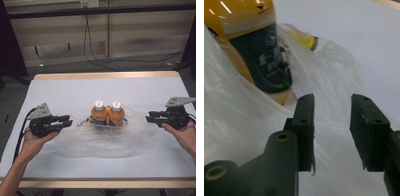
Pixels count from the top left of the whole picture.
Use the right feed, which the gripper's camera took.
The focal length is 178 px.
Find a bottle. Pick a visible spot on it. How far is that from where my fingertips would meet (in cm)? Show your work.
Where the fingertips would meet: at (331, 108), depth ≈ 11.2 cm
Bottle: at (250, 37), depth ≈ 14.2 cm
Ahead = object depth - fingertip depth = 14.2 - 11.2 = 3.0 cm
Right of the fingertips ≈ -6.3 cm
Down from the fingertips ≈ -5.5 cm
Total distance = √(ahead² + right² + down²) = √(3.0² + (-6.3)² + (-5.5)²) = 8.9 cm
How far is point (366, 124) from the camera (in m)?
0.08
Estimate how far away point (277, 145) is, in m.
0.07
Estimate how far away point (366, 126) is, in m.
0.08
